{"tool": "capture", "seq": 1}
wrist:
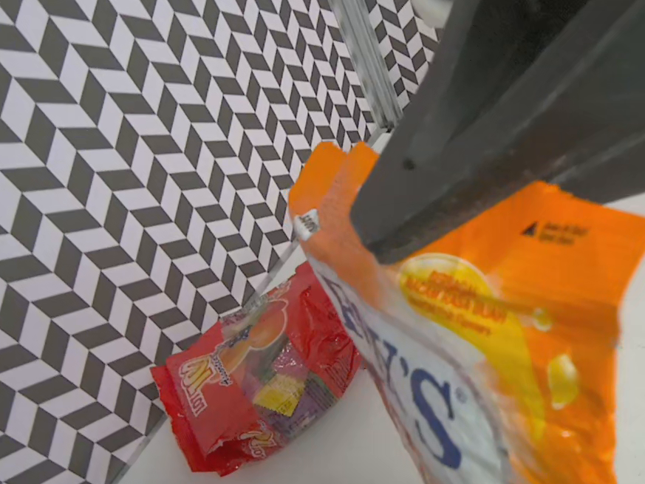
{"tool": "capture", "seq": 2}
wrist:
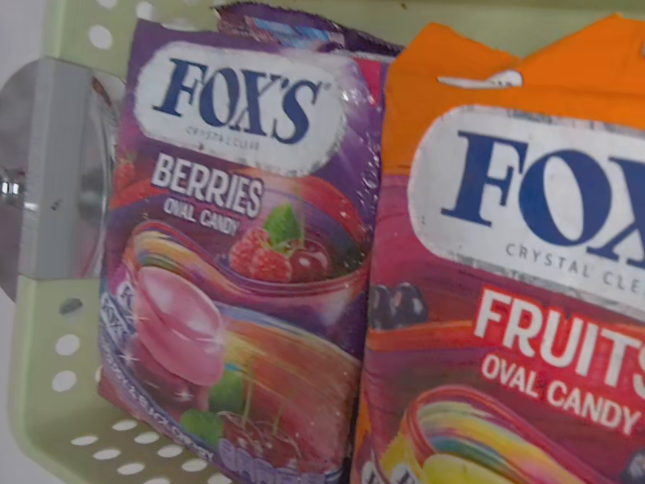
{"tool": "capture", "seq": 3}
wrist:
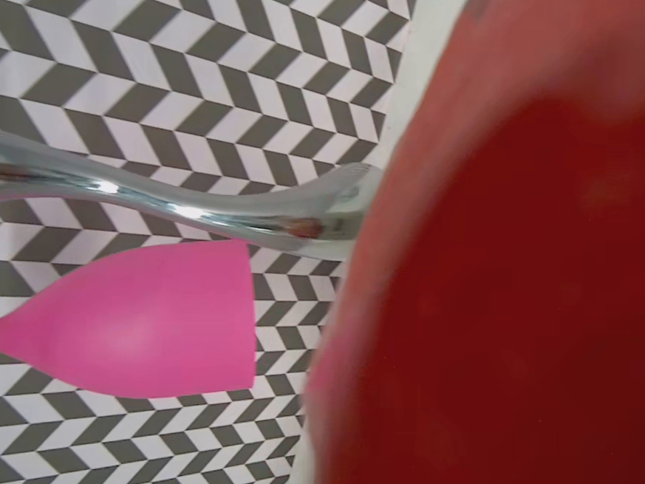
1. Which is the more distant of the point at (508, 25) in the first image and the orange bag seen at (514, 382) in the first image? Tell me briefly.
Probably the point at (508, 25) in the first image.
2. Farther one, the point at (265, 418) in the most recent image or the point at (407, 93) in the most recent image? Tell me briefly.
The point at (265, 418) in the most recent image is more distant.
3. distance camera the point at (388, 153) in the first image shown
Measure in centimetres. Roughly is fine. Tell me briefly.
The point at (388, 153) in the first image shown sits about 9 centimeters away.
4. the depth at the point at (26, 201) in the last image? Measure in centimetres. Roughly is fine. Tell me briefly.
Looks like 38 centimeters.
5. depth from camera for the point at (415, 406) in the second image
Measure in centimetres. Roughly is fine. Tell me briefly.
About 12 centimeters from the camera.
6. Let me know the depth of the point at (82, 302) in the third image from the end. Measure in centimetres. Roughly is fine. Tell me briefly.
Its depth is about 47 centimeters.
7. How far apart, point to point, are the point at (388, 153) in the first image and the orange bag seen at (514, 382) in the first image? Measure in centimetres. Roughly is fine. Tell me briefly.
Somewhere around 5 centimeters.
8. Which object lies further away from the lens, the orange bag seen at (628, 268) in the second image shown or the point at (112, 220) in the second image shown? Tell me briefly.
The point at (112, 220) in the second image shown, it's more distant.
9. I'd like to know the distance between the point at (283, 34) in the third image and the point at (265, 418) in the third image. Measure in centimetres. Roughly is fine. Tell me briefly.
The distance is about 33 centimeters.
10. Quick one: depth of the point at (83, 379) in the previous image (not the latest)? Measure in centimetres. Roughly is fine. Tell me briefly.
25 centimeters.
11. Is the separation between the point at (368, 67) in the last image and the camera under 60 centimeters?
yep
